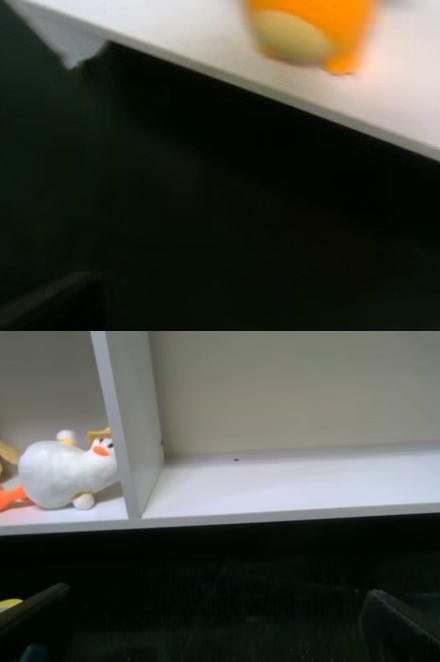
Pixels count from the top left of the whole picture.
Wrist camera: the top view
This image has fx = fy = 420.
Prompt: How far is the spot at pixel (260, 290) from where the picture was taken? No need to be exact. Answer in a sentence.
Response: I'd say 28cm.

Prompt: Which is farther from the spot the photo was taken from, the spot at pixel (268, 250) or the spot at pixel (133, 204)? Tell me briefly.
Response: The spot at pixel (133, 204), by depth.

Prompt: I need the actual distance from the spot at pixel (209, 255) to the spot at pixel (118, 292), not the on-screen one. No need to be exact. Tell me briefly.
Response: About 7cm.

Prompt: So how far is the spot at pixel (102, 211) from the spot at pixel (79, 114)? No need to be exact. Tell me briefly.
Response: Just about 10cm.

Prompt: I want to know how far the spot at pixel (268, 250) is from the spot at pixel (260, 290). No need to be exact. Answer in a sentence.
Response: My estimate is 3cm.

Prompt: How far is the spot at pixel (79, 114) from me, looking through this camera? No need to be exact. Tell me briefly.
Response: Depth: 39cm.

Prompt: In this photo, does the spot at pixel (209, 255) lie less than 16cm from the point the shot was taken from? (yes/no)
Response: No.

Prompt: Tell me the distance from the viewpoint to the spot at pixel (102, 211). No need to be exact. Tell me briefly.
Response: About 34cm from the camera.

